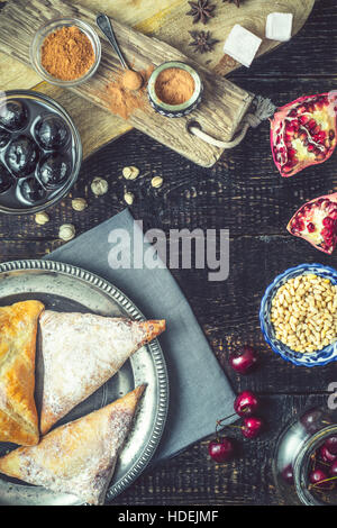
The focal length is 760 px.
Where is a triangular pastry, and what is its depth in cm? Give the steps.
Pixel: (84, 356)
Edges: (41, 412), (163, 320)
Size in the image = sqrt((163 - 41)**2 + (412 - 320)**2) = 153 px
True size ~ 13.0 cm
Depth = focal length * true size / size in the image = 760 * 13.0 / 153 = 64.6 cm
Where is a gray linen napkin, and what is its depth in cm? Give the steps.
Pixel: (178, 339)
Edges: (101, 225), (213, 429)
Size in the image = sqrt((213 - 101)**2 + (429 - 225)**2) = 233 px
True size ~ 20.8 cm
Depth = focal length * true size / size in the image = 760 * 20.8 / 233 = 67.8 cm
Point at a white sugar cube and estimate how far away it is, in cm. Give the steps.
Pixel: (242, 45)
Edges: (235, 25), (249, 65)
Size in the image = sqrt((249 - 235)**2 + (65 - 25)**2) = 42 px
True size ~ 3.7 cm
Depth = focal length * true size / size in the image = 760 * 3.7 / 42 = 67.0 cm
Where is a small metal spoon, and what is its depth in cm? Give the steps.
Pixel: (110, 36)
Edges: (99, 15), (127, 69)
Size in the image = sqrt((127 - 99)**2 + (69 - 15)**2) = 61 px
True size ~ 5.1 cm
Depth = focal length * true size / size in the image = 760 * 5.1 / 61 = 63.5 cm
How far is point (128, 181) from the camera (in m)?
0.68
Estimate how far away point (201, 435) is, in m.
0.67
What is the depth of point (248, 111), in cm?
66.5
